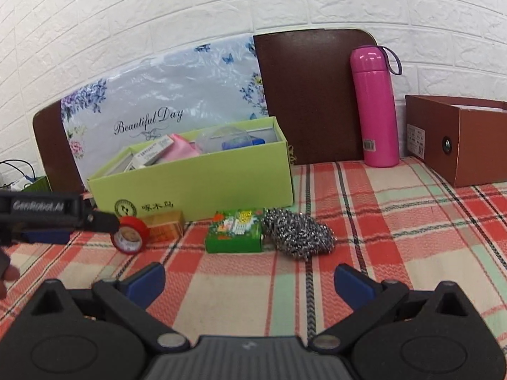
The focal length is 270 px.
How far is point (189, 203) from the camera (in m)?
0.337
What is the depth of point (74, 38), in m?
0.440
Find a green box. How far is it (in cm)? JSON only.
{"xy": [247, 177], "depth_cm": 31.8}
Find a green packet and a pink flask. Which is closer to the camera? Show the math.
Green packet: pixel (233, 230), depth ≈ 28.3 cm
Pink flask: pixel (371, 67), depth ≈ 33.4 cm
Compare the depths: 28.3 < 33.4
Closer to the camera: green packet
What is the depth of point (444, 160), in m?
0.301
